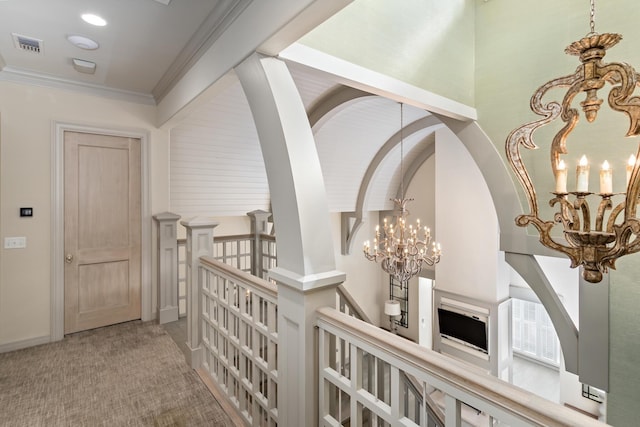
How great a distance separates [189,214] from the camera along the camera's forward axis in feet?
13.3

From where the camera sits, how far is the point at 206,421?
2.10 m

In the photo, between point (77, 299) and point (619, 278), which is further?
point (77, 299)

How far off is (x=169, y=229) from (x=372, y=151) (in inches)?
146

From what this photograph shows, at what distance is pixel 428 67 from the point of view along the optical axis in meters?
2.93

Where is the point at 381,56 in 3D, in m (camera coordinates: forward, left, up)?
(2.50, -0.48, 1.22)

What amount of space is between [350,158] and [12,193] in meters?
4.37

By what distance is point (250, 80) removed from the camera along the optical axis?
5.84 feet

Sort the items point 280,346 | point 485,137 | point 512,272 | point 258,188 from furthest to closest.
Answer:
point 512,272 > point 258,188 > point 485,137 > point 280,346

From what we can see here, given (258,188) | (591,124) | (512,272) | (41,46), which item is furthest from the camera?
(512,272)

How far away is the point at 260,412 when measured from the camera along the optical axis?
2018mm

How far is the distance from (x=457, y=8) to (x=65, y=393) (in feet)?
15.8

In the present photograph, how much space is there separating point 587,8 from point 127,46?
3.88 metres

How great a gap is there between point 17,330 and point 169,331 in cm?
128

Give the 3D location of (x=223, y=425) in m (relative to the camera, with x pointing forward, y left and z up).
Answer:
(2.08, 0.62, -1.37)

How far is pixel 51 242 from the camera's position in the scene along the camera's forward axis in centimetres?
309

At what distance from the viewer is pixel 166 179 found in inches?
145

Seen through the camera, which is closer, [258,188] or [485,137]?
[485,137]

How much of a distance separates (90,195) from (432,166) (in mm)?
6302

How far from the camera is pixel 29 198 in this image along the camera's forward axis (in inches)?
117

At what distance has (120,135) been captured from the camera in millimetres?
3428

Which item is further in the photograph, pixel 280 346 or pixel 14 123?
pixel 14 123

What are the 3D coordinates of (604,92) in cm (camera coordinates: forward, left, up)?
(282, -248, 106)
